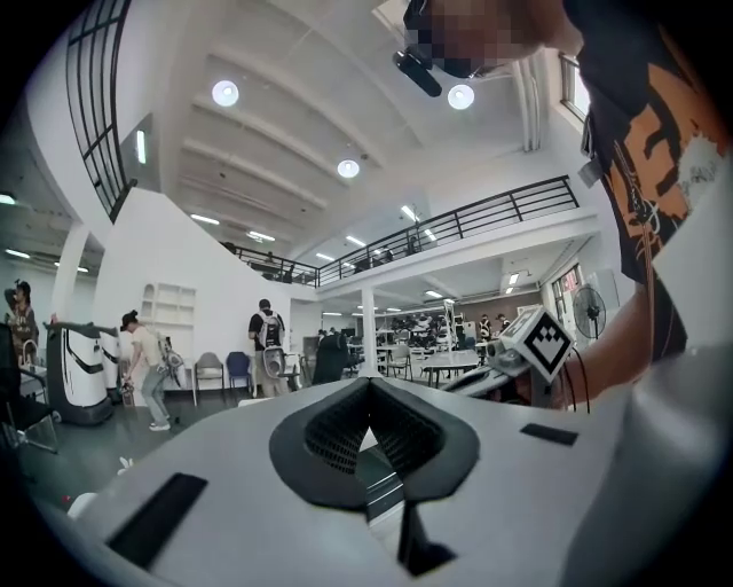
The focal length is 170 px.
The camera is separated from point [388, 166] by 11.3 feet.
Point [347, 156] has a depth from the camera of 10.7 feet.
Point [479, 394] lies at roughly 0.5 feet from the camera.
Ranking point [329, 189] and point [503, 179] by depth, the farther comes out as point [329, 189].
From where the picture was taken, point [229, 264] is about 9.1 feet away.
